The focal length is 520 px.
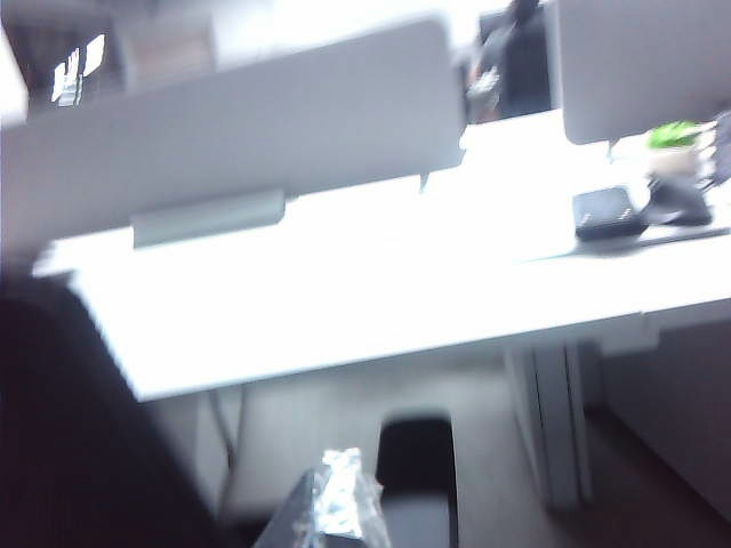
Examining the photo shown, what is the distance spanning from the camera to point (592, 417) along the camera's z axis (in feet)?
4.864

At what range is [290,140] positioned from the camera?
46.11 inches

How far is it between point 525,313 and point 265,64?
32.75 inches

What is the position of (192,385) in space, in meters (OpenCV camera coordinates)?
(-0.197, 0.124, 0.571)

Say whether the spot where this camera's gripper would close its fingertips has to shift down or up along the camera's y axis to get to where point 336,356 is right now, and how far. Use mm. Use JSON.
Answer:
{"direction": "down", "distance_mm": 54}

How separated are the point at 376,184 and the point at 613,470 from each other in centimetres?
91.6

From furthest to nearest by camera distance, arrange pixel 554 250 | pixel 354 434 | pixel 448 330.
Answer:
pixel 354 434, pixel 554 250, pixel 448 330

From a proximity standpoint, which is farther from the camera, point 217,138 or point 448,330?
point 217,138

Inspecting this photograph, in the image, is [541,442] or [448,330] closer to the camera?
[448,330]

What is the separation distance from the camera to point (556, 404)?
1.152 meters

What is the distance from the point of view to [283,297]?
756 millimetres

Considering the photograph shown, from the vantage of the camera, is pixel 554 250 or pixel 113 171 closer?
pixel 554 250

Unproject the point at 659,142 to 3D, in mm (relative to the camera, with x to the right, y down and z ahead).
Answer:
(504, -229, 915)

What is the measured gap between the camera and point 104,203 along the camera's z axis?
1.237 meters

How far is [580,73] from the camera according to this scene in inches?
42.97

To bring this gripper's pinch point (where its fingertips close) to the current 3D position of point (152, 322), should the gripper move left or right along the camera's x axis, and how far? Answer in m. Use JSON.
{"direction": "left", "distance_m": 0.316}

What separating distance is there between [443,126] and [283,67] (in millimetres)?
368

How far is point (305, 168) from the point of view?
119.6 centimetres

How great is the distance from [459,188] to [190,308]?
2.123 ft

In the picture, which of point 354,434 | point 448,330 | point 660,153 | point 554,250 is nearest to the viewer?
point 448,330

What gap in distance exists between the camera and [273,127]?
3.804ft

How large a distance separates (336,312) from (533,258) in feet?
0.890

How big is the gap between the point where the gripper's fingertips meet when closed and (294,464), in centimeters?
159.3

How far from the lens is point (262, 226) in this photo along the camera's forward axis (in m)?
1.184

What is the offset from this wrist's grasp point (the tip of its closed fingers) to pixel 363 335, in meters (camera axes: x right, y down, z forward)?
(-0.001, 0.034, 0.494)

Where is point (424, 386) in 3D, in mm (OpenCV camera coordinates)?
(182, 398, 1812)

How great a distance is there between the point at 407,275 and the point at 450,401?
1077 millimetres
